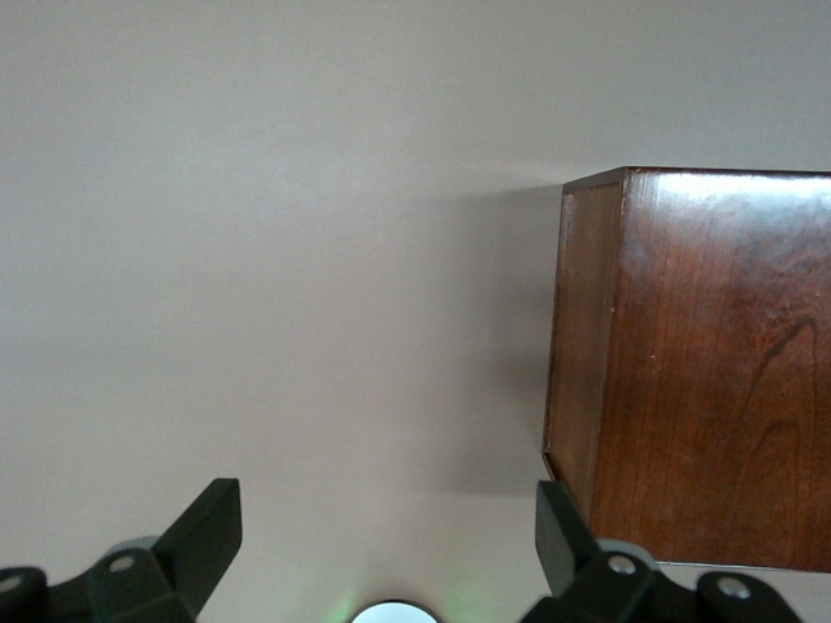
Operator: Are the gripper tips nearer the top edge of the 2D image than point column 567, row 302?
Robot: no
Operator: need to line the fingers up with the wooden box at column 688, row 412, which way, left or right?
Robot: right
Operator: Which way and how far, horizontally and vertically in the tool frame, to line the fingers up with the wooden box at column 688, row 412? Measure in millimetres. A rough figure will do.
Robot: 237 millimeters right and 40 millimeters down
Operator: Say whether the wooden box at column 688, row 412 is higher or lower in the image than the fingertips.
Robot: higher
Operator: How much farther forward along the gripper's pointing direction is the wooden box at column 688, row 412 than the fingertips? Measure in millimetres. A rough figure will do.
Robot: ~255 millimeters
